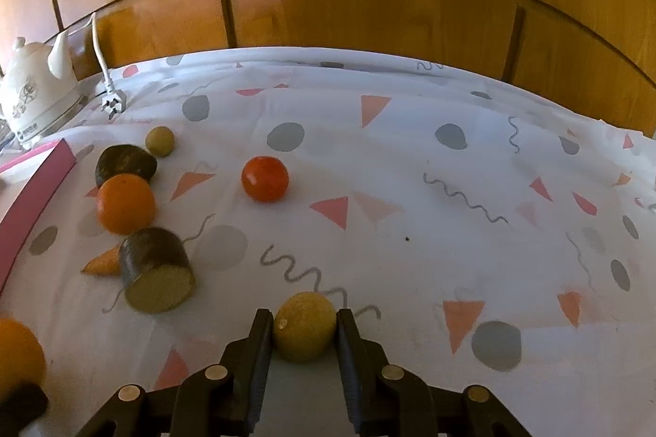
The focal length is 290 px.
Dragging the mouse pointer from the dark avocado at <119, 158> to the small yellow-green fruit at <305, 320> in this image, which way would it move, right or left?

Right.

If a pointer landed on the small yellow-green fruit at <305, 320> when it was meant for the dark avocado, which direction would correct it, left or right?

Left.

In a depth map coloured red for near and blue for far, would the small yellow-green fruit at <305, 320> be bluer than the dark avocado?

No.

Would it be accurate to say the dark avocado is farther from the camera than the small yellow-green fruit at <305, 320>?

Yes.

